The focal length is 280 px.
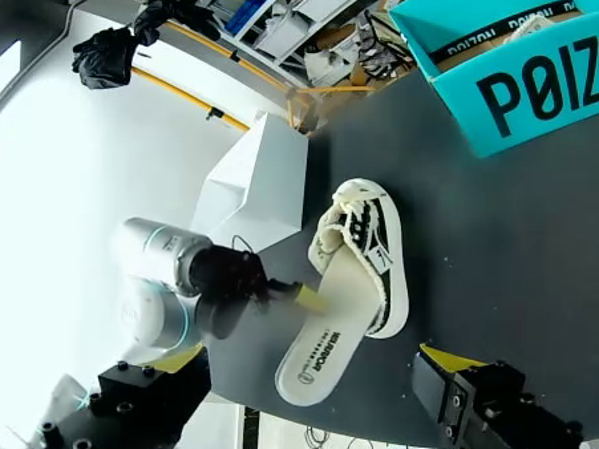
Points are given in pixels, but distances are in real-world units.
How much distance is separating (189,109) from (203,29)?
2.157 feet

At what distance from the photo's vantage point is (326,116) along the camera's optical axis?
220.9 cm

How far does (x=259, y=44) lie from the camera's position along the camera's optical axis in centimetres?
193.5

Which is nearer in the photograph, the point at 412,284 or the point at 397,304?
the point at 397,304

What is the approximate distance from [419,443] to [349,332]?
17.2cm

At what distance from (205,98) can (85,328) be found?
6.426ft

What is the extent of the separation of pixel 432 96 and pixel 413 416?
1.726 feet

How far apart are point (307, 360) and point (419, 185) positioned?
0.989ft

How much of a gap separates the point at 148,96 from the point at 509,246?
7.475 feet

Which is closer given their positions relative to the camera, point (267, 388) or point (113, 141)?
point (267, 388)

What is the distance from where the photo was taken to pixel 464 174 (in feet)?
1.130

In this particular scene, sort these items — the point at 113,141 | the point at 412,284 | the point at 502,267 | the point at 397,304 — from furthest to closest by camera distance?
the point at 113,141 > the point at 412,284 > the point at 397,304 > the point at 502,267

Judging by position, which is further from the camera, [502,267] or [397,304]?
[397,304]

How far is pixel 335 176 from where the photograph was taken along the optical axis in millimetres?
588

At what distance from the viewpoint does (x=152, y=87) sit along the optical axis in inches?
70.01

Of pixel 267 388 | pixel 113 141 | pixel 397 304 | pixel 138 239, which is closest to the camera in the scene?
pixel 397 304

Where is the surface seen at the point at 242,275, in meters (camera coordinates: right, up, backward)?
(-0.070, -0.062, -0.334)

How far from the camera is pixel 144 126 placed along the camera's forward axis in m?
1.685

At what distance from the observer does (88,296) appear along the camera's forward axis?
47.13 inches

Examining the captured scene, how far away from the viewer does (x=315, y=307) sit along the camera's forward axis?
306mm

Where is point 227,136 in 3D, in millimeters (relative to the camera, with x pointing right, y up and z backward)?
(-582, 724, -2151)

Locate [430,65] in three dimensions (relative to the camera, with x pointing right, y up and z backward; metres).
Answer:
(0.198, 0.254, -0.350)

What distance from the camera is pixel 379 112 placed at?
0.556 meters
